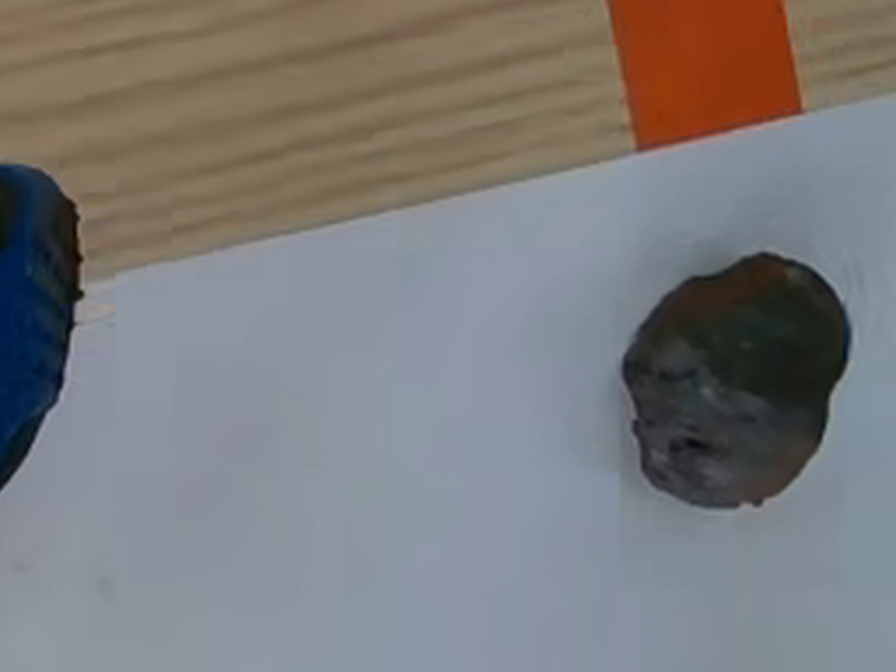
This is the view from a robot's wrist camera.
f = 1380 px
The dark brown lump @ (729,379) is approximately 0.023 m in width.
